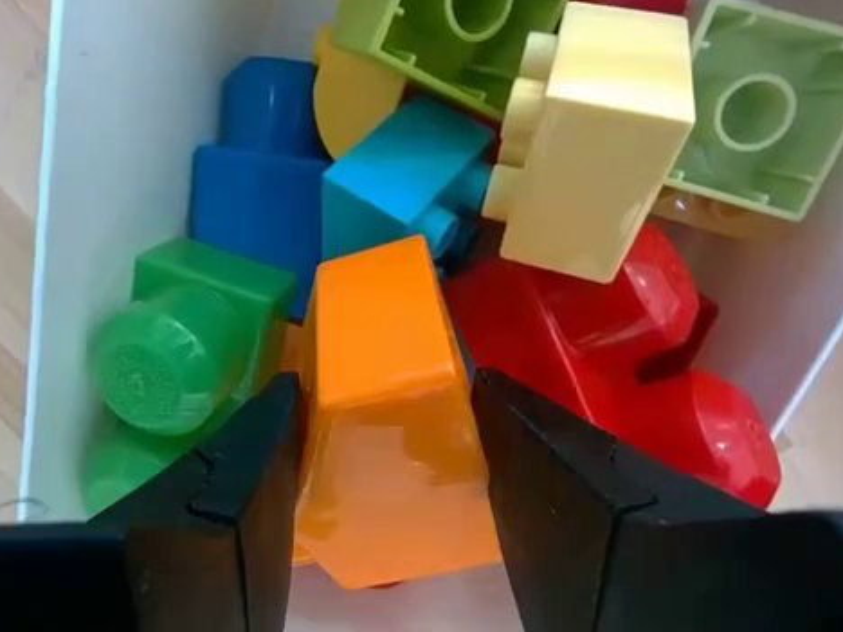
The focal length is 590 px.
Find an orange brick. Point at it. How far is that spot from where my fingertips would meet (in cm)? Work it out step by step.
Where the fingertips would meet: pixel (399, 405), depth ≈ 10.9 cm
Orange brick: pixel (379, 407), depth ≈ 8.7 cm
Forward = object depth − fingertip depth = 8.7 − 10.9 = -2.2 cm
Right of the fingertips ≈ -0.5 cm
Down from the fingertips ≈ -0.3 cm
Distance = √(forward² + right² + down²) = √((-2.2)² + (-0.5)² + (-0.3)²) = 2.3 cm
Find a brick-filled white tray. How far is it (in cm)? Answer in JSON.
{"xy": [49, 254], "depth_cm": 9.5}
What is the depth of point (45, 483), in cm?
11.5
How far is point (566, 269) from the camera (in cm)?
9.9
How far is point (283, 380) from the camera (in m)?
0.101
